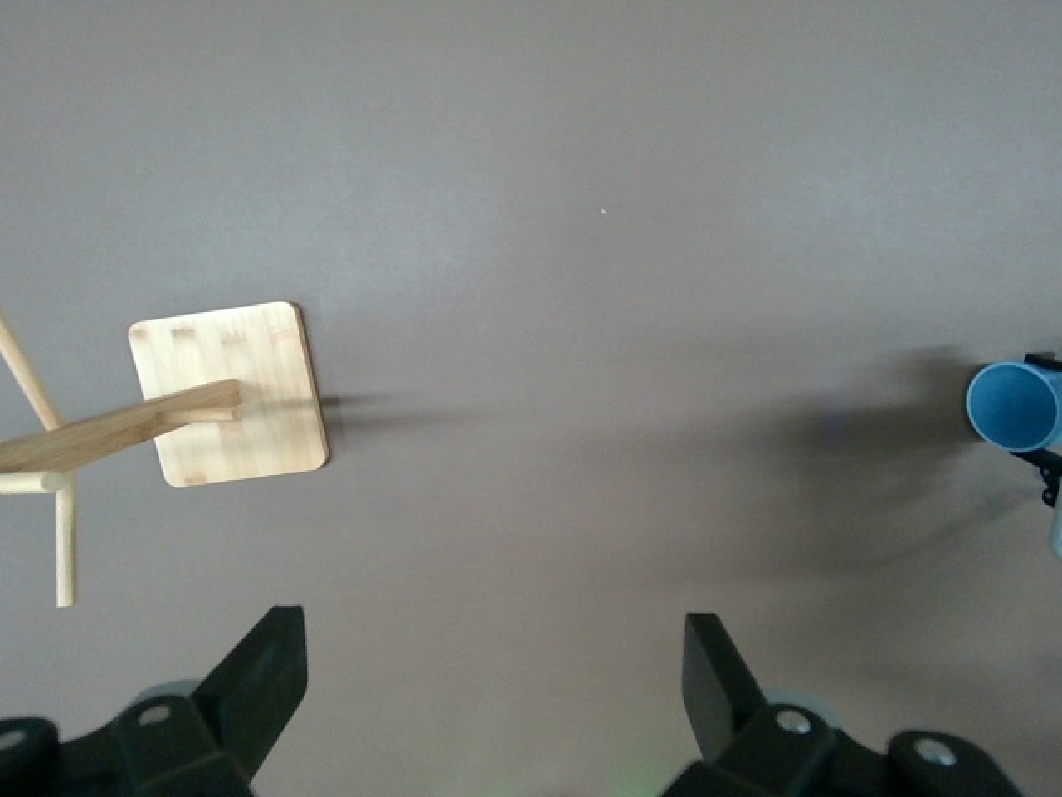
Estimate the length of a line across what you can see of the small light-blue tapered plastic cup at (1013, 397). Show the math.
True size ≈ 7.8 cm
Edges: (1013, 362), (1013, 450)
Size in pixels = 450 − 362 = 88 px
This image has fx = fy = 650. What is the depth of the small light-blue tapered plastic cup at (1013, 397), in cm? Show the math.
Distance = focal length × true size ÷ size in pixels = 650 × 7.8 ÷ 88 = 57.6 cm
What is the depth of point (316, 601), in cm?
65.1
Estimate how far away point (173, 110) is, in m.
0.565
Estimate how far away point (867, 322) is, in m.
0.585
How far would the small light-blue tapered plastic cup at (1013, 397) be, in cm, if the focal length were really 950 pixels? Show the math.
Distance = focal length × true size ÷ size in pixels = 950 × 7.8 ÷ 88 = 84.2 cm
